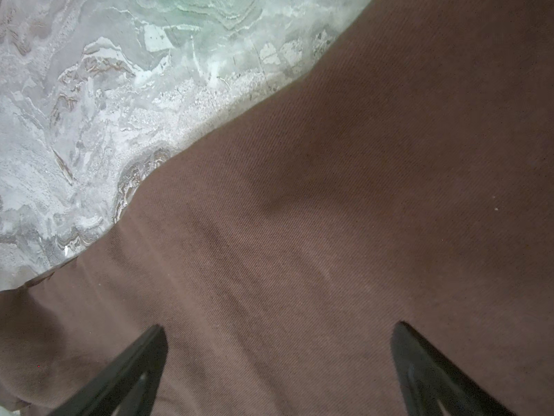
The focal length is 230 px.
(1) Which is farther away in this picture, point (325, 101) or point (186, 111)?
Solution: point (186, 111)
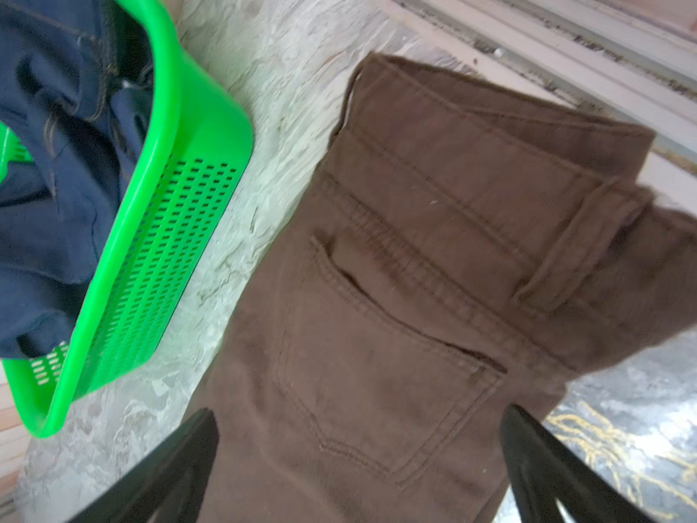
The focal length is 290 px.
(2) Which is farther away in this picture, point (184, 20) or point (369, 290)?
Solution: point (184, 20)
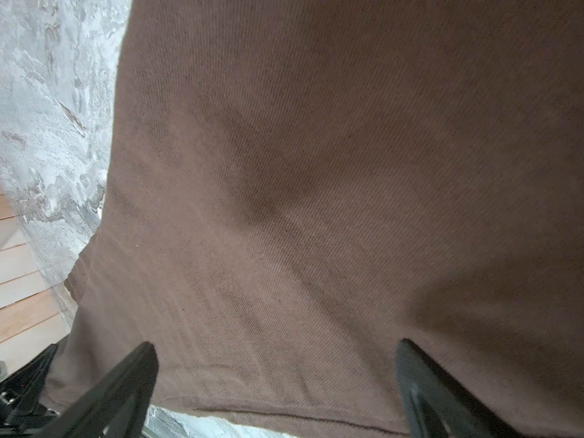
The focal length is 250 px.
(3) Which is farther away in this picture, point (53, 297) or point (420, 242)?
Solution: point (53, 297)
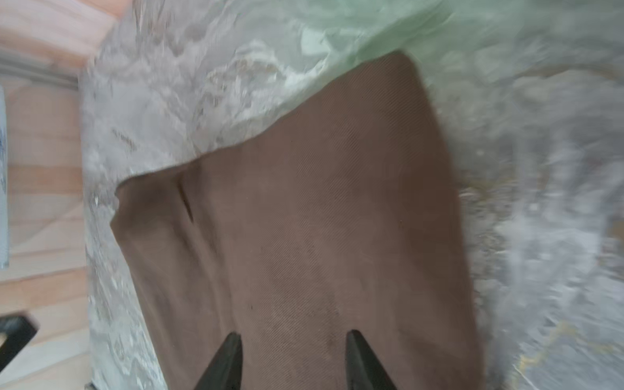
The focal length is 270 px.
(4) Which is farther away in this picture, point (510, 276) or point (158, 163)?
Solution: point (158, 163)
